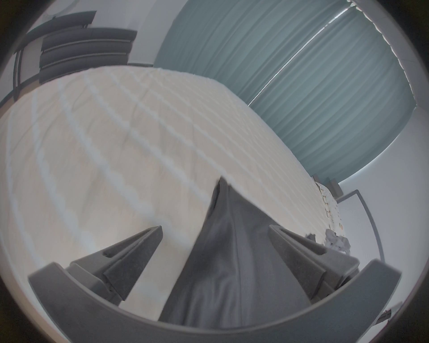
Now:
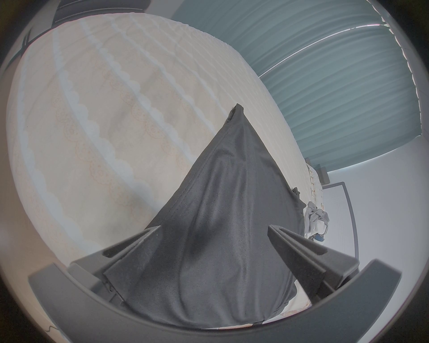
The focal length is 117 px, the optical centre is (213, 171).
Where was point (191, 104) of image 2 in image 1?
[149, 217]
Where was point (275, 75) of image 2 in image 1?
[264, 99]
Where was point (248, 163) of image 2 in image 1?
[241, 267]
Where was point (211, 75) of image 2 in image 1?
[184, 137]
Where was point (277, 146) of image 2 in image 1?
[282, 194]
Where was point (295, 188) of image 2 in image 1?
[310, 235]
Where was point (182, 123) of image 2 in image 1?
hidden
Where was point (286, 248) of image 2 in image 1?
on the gripper
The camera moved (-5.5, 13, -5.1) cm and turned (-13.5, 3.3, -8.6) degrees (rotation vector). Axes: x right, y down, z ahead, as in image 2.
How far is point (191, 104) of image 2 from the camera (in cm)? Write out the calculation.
In image 1: (149, 217)
Lens distortion: too large to triangulate
Depth by eye ≈ 18.4 cm
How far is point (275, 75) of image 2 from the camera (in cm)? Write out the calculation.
In image 1: (264, 99)
Lens distortion: too large to triangulate
Depth by eye ≈ 99.5 cm
